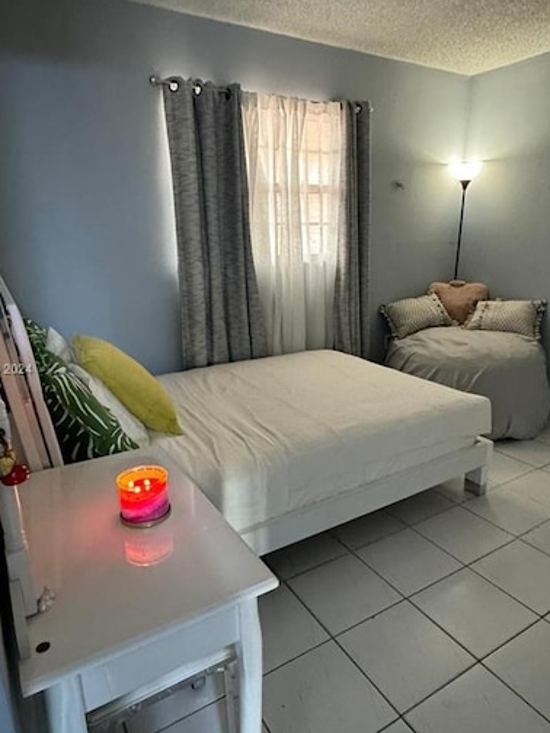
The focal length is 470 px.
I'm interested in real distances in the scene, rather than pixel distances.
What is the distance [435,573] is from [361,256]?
213 cm

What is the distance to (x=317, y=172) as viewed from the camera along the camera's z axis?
303 cm

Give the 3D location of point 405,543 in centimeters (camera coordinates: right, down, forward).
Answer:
(59, 79, 205)

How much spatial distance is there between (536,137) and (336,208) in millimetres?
1506

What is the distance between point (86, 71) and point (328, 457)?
7.30 ft

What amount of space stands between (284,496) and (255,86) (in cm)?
241

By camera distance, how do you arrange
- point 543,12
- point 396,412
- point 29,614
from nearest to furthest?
point 29,614 → point 396,412 → point 543,12

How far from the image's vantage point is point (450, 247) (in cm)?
384

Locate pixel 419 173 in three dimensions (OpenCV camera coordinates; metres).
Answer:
(1.12, -1.47, 3.53)

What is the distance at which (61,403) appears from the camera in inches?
55.6

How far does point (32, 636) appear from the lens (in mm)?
751

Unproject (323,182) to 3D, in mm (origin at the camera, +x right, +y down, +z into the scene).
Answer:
(337, -1201, 3070)

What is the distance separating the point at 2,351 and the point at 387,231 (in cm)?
296

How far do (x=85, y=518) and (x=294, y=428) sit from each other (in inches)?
37.6

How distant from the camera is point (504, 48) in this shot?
2.97m

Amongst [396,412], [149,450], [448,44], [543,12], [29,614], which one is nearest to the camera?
[29,614]

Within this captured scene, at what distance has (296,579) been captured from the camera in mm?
1881

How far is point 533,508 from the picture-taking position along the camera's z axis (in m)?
2.25

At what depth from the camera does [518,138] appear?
3280mm

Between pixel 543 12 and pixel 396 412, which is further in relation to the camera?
pixel 543 12

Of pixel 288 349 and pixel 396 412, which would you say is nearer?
pixel 396 412

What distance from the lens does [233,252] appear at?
2.83 metres

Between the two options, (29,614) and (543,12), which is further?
(543,12)
